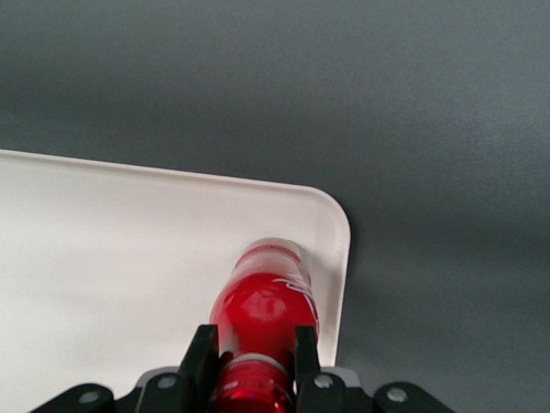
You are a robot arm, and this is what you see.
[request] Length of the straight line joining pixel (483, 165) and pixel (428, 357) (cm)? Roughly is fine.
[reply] 14 centimetres
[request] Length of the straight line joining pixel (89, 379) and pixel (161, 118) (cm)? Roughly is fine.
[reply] 20 centimetres
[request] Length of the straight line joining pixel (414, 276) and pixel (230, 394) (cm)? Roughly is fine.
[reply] 21 centimetres
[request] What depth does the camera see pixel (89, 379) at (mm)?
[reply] 314 millimetres
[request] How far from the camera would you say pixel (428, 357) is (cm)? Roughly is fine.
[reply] 30 centimetres
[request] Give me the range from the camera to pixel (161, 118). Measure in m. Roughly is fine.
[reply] 0.32 metres
